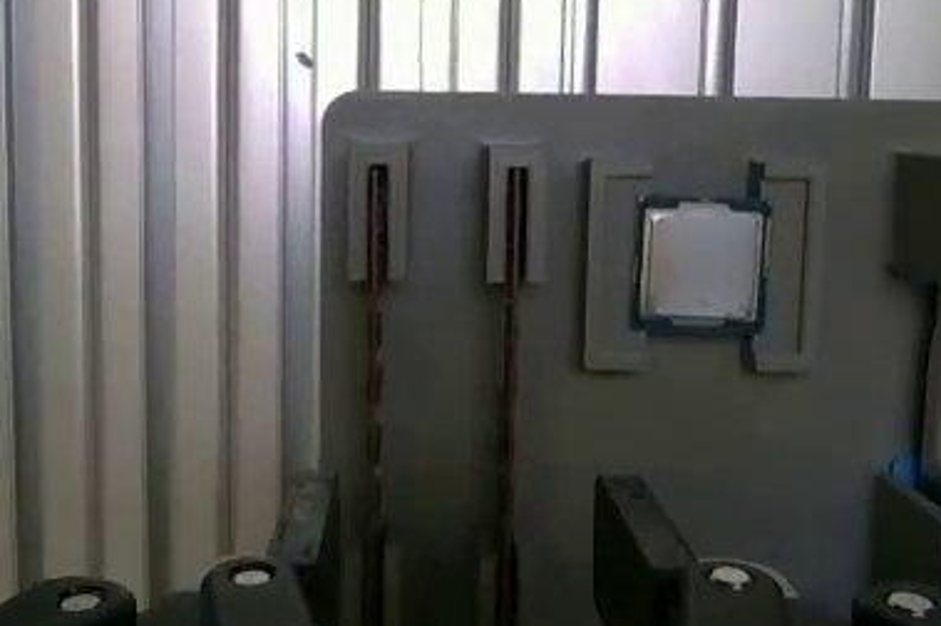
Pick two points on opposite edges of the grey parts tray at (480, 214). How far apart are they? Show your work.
Actual span: about 17.0 cm
Edges: (322, 422), (915, 431)
Span in the image = sqrt((915 - 322)^2 + (431 - 422)^2) = 593 px
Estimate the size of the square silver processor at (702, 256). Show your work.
Actual span: about 3.4 cm
Edges: (702, 202), (702, 326)
Span in the image = 326 - 202 = 124 px
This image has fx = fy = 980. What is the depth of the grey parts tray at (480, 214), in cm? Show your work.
Distance from the camera = focal length * actual span / span in the image = 980 * 17.0 / 593 = 28.1 cm
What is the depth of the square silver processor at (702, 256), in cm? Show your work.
Distance from the camera = focal length * actual span / span in the image = 980 * 3.4 / 124 = 26.9 cm
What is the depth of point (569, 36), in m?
0.277
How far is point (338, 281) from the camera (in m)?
0.276
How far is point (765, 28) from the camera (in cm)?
27.7
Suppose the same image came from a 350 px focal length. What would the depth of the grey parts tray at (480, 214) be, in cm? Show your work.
Distance from the camera = focal length * actual span / span in the image = 350 * 17.0 / 593 = 10.0 cm
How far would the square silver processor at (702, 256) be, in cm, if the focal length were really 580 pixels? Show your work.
Distance from the camera = focal length * actual span / span in the image = 580 * 3.4 / 124 = 15.9 cm
